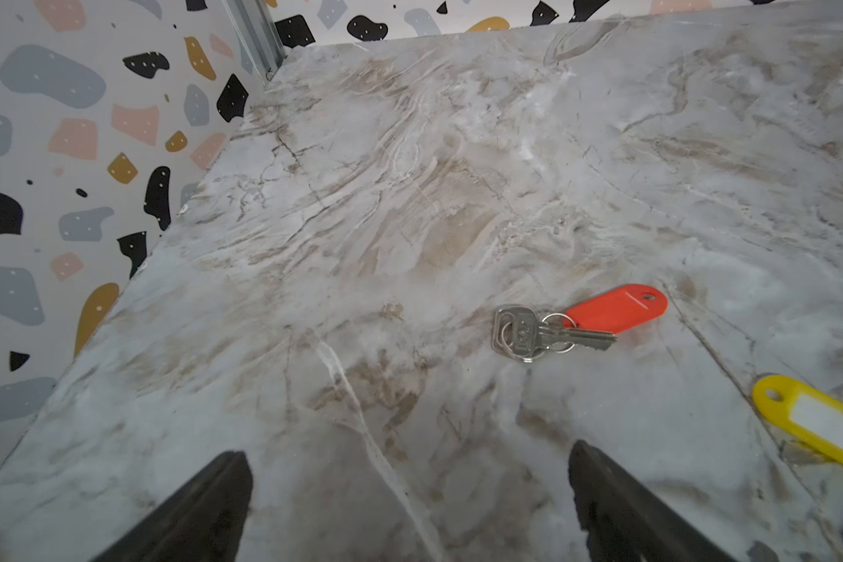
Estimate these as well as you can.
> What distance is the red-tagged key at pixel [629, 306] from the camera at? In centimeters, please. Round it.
approximately 16 centimeters
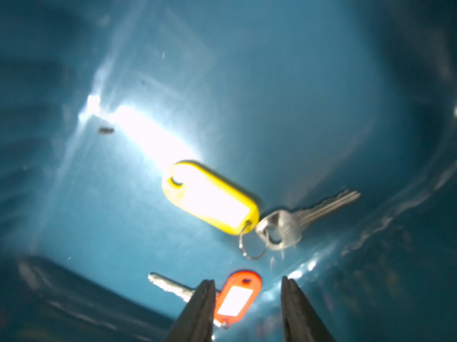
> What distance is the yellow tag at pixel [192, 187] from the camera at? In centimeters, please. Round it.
approximately 9 centimeters
